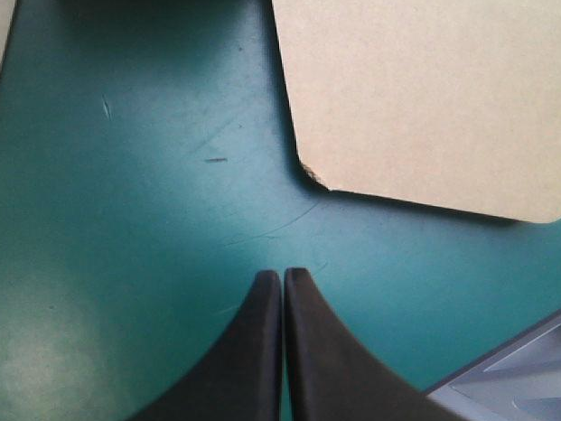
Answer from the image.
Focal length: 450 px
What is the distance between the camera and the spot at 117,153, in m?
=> Its depth is about 0.183 m.
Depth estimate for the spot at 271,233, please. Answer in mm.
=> Close to 187 mm.
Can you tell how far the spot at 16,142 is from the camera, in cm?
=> Roughly 17.9 cm.
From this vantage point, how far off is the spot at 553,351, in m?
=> Somewhere near 0.194 m.
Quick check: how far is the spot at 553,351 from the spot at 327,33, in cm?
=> Estimated: 16.6 cm.
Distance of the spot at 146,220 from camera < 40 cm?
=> yes
